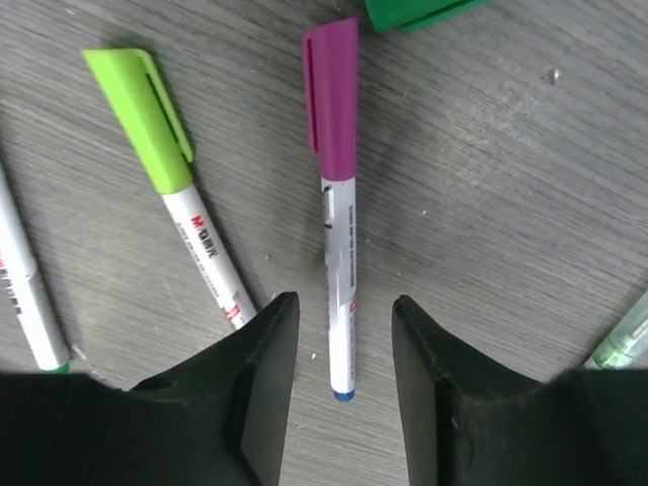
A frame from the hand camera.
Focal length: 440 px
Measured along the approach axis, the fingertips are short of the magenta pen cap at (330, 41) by 1.7 centimetres.
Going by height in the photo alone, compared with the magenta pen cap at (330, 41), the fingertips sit lower.
